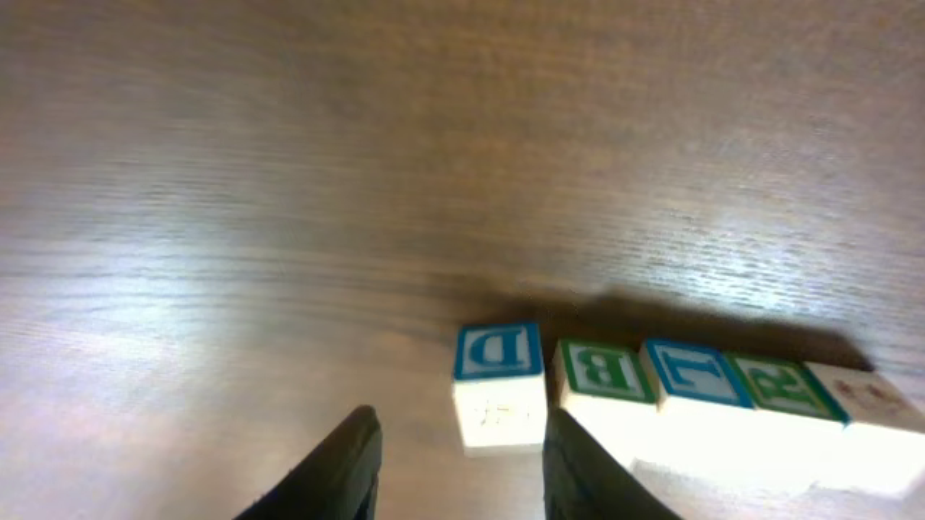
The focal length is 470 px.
| vertical error from the gripper axis to the plain pale cube at (878, 461), wrist view | down: 5.3 cm |
| the plain pale cube at (878, 461) offset left or right of the jaws | right: 13.8 cm |
| the plain pale cube at (878, 461) depth value | 15.3 cm |
| the block at (499, 377) side-to-side offset from the jaws | right: 1.3 cm |
